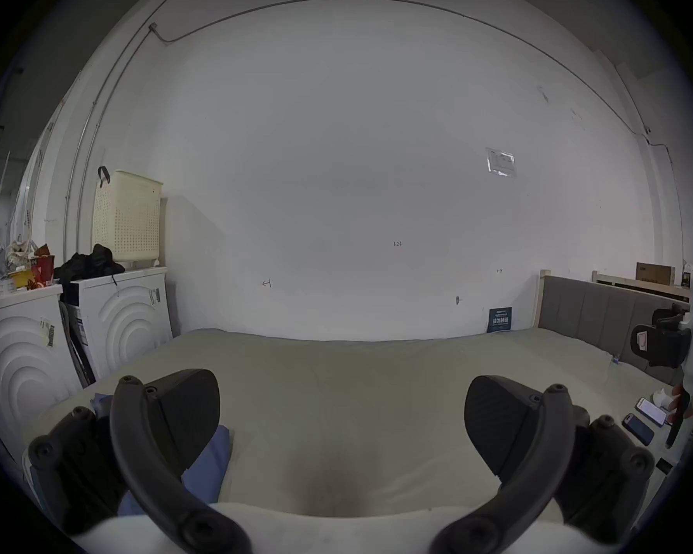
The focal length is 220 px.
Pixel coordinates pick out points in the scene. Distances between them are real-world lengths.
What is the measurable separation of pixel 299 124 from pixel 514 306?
1.580 m

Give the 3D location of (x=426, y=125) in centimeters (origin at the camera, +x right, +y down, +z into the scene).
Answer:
(43.4, -81.1, 94.9)

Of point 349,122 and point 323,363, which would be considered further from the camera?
point 349,122

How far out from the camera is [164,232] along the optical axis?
1.029 m

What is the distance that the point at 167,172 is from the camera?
980 mm

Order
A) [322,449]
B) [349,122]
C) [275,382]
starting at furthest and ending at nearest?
[349,122] > [275,382] > [322,449]

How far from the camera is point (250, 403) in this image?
0.513 metres

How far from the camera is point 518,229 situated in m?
1.016

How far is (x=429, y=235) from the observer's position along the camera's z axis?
1025 millimetres

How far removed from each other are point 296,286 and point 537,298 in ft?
4.704

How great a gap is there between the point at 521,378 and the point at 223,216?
1502 millimetres

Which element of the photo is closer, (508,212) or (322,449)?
(322,449)

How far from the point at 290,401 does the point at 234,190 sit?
3.347 ft

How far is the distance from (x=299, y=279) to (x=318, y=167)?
557 mm

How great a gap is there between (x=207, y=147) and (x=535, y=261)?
208.1cm

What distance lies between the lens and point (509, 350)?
774mm

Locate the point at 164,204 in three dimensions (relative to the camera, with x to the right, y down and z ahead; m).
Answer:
(-1.127, -0.441, 1.008)

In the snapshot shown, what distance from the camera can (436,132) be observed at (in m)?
0.954

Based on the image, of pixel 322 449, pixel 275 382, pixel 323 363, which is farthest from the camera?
pixel 323 363

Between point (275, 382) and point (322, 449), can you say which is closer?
point (322, 449)

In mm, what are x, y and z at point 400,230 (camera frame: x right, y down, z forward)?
(259, -223, 1022)

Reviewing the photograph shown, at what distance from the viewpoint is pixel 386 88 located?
91.7 cm

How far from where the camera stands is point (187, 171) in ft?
3.226
